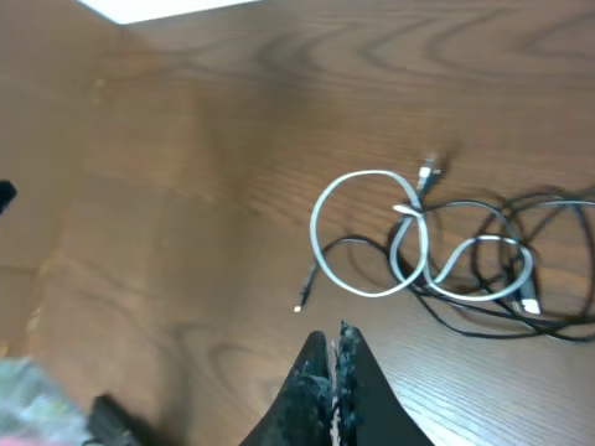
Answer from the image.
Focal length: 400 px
* **camera range to the spot at pixel (265, 183) (centimeters):** 59.8
* **the spot at pixel (259, 406) observed depth (centimeters):** 54.0
* **camera-to-spot at pixel (278, 209) distance (centimeters):** 57.6
* **est. distance the spot at pixel (450, 399) to the spot at pixel (265, 183) (centimeters):** 37.0
* **proximity winner the spot at pixel (299, 410) vs the spot at pixel (450, 399):** spot at pixel (299, 410)
* **sensor-to-spot at pixel (288, 286) distance (centimeters):** 54.3
* **depth to the spot at pixel (480, 69) (centimeters):** 43.0
